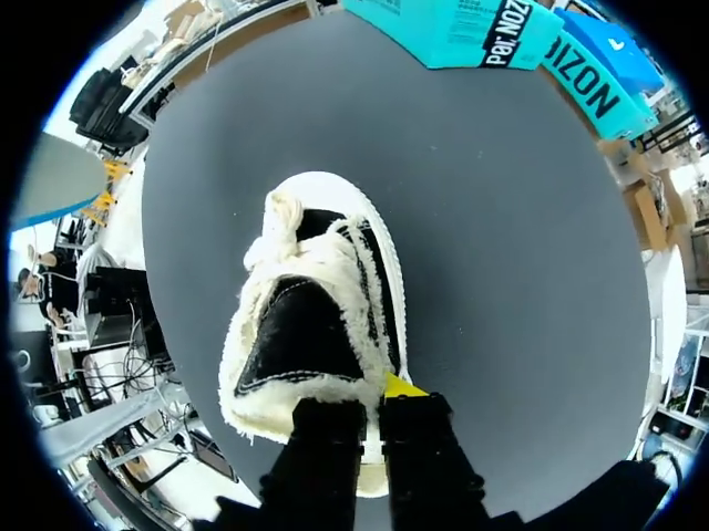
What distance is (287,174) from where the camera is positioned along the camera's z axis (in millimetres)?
205

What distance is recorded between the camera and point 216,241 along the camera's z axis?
0.209 m

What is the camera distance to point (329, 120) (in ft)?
0.672

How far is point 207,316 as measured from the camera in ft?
0.679

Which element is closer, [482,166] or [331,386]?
[331,386]

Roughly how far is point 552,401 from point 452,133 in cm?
31.7

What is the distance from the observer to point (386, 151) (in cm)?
19.9

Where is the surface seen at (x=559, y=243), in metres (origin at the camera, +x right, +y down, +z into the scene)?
(0.203, -0.041, 0.184)

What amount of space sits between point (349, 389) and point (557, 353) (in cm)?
23.8

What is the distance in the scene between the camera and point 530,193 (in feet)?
0.618

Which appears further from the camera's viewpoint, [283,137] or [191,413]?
[191,413]

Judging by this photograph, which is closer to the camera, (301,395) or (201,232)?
(301,395)

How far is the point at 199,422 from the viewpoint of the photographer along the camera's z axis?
0.686 metres

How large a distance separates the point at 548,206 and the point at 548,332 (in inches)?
5.28

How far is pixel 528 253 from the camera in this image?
187mm

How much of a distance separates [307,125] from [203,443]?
3.826 feet

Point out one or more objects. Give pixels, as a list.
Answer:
- shoe [316, 321]

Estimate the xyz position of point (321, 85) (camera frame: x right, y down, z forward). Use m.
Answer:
(-0.059, -0.244, 0.208)
